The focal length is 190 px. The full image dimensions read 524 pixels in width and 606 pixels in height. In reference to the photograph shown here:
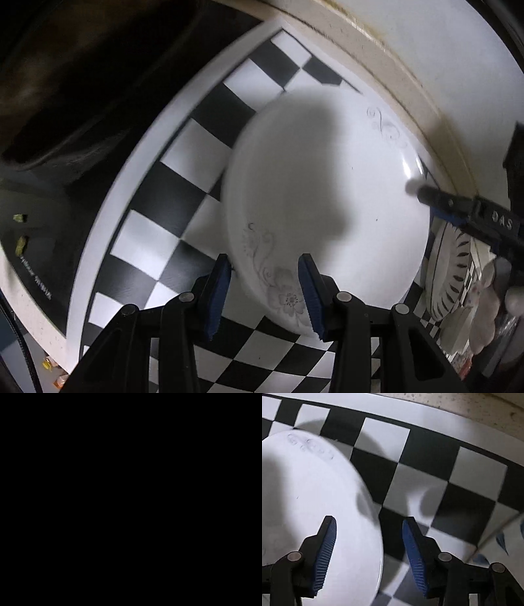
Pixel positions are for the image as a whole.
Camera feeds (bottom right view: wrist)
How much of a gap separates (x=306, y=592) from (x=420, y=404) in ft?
0.508

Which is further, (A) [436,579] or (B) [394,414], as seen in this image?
(B) [394,414]

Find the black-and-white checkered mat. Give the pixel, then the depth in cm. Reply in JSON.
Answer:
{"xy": [429, 462], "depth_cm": 14.4}

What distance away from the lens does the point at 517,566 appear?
12.9 centimetres

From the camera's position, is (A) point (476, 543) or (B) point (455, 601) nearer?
(B) point (455, 601)

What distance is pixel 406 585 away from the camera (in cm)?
15.7

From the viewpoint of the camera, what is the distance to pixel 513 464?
12.7 cm

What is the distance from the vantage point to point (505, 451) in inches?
5.01

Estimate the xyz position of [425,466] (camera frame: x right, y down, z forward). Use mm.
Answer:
(26, -26, 145)

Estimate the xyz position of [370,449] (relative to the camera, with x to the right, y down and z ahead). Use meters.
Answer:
(-0.020, -0.043, 0.156)

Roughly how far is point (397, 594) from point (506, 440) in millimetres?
164

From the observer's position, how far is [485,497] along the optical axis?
0.135m

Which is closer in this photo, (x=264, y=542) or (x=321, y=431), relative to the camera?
(x=321, y=431)

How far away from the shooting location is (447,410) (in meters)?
0.137

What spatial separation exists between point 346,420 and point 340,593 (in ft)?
0.558

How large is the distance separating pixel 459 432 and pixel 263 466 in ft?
0.664

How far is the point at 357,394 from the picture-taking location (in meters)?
0.155

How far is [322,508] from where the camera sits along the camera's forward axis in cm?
17.1
